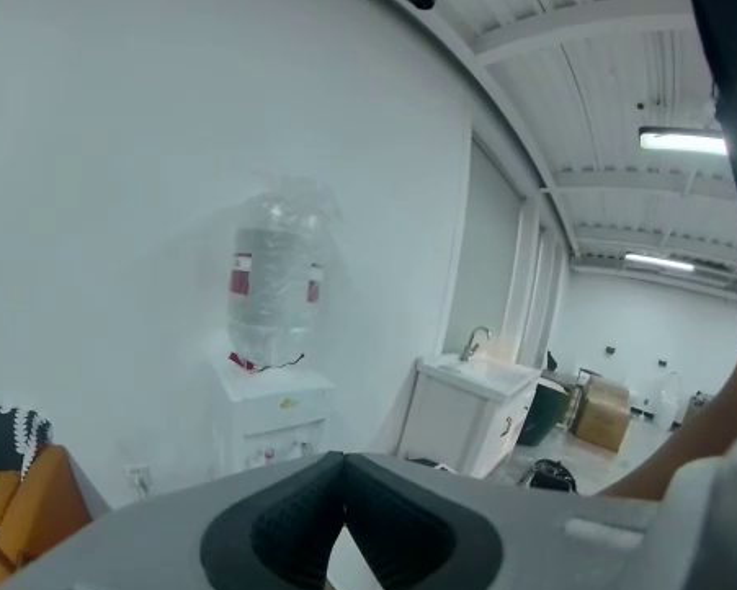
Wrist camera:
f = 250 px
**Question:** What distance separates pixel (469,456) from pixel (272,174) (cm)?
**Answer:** around 150.6 centimetres

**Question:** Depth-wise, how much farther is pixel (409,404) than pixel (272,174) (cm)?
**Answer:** around 58.7 centimetres

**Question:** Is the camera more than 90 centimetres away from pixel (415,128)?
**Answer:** yes

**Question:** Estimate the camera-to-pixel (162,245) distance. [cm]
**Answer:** around 58.0 centimetres

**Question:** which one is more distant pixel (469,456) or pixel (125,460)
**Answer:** pixel (469,456)

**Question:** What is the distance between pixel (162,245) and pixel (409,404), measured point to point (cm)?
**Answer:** around 139.2 centimetres

